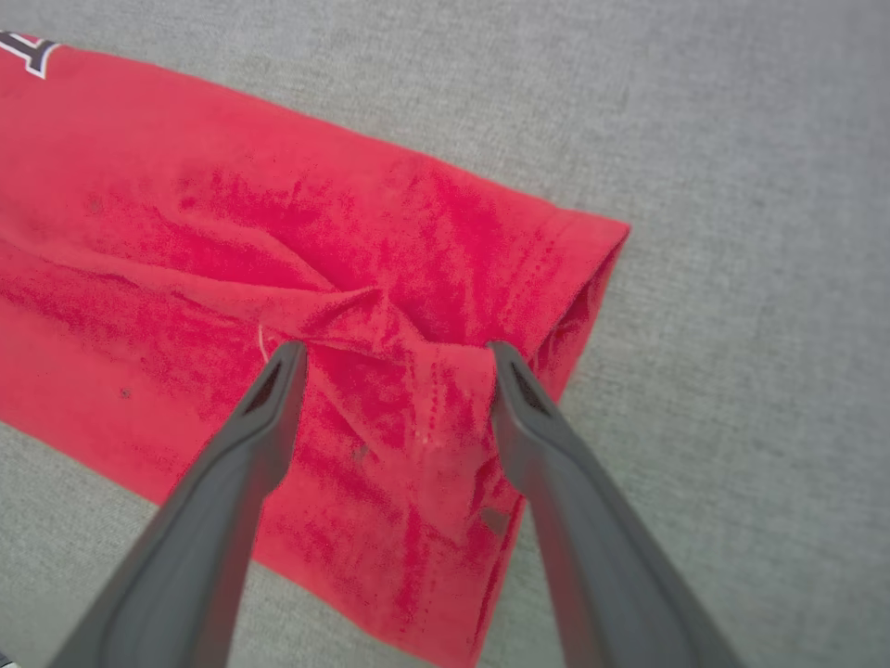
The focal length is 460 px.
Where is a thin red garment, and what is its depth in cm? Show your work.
Pixel: (114, 225)
Endpoints: (90, 466), (223, 88)
Size in pixels = √((223 - 90)² + (466 - 88)²) = 401 px
Physical size ≈ 14.0 cm
Depth = focal length · physical size / size in pixels = 460 · 14.0 / 401 = 16.1 cm
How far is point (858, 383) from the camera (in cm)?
11.7
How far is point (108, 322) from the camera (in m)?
0.156
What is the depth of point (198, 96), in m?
0.163
